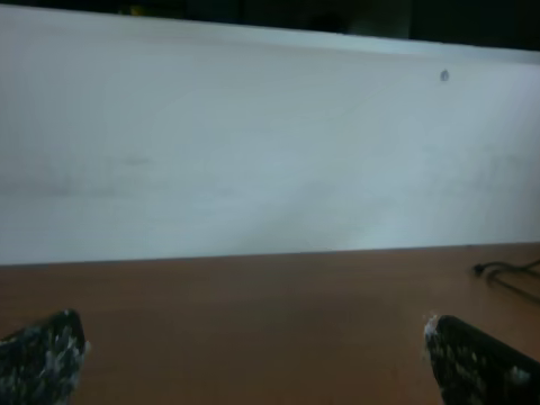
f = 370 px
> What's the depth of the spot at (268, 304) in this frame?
520 mm
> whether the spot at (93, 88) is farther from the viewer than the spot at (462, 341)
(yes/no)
Yes
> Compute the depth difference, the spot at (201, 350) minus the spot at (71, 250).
-175 mm
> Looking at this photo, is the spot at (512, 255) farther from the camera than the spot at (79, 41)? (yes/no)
Yes
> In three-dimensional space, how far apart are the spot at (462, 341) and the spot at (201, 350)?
384 mm
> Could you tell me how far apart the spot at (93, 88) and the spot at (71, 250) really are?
264 mm
